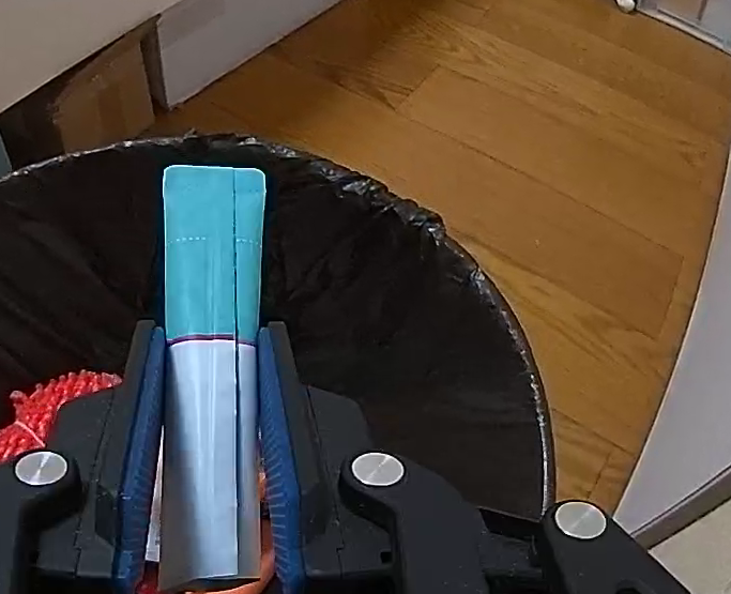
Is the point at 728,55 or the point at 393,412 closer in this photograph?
the point at 393,412

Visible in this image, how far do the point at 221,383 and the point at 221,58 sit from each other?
3.711 ft

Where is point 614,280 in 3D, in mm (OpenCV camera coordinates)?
(389, -12, 978)

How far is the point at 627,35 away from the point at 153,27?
1.099 meters

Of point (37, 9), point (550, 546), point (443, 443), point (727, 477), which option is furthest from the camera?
point (37, 9)

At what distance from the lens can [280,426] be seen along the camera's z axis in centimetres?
9.7

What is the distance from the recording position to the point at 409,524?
0.076m

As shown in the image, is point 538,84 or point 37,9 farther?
point 538,84

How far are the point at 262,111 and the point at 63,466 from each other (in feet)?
3.650

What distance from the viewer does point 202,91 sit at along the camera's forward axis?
1.134m

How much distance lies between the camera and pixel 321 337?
1.042 feet

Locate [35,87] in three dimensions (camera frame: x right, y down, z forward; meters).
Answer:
(-0.424, -0.268, 0.749)

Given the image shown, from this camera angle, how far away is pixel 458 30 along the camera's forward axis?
133.7 cm

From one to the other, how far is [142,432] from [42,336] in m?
0.214

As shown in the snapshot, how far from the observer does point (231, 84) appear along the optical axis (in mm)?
1158

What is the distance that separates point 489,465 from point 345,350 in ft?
0.355

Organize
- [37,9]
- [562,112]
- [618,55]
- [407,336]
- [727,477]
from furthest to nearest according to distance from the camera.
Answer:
[618,55], [562,112], [37,9], [727,477], [407,336]

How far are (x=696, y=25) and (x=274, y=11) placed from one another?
1.071 m

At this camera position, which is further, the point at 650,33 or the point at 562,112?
the point at 650,33

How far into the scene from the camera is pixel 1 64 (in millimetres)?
680

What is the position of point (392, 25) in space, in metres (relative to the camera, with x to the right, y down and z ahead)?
(0.072, -0.567, 1.320)

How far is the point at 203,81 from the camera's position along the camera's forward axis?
112.2 cm

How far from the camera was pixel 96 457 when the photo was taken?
8.2 centimetres
